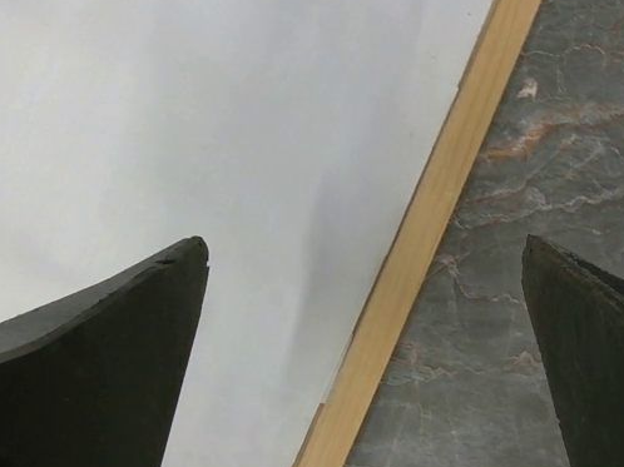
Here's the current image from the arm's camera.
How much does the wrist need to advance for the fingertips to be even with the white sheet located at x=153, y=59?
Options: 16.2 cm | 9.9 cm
9.9 cm
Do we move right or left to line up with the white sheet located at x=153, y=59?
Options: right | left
left
